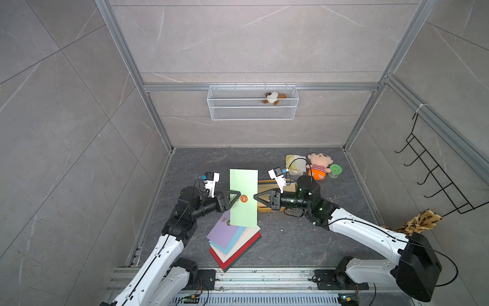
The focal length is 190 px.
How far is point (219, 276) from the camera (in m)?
0.764
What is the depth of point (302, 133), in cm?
119.4
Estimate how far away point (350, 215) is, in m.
0.539
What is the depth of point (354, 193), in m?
1.017
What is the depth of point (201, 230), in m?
0.883
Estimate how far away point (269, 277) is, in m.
0.762
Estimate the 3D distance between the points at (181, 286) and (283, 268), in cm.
40.6
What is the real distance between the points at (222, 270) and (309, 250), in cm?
38.9
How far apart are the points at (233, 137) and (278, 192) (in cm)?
64.5
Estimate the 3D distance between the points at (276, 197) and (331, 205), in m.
0.173
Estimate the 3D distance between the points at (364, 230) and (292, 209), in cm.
22.8
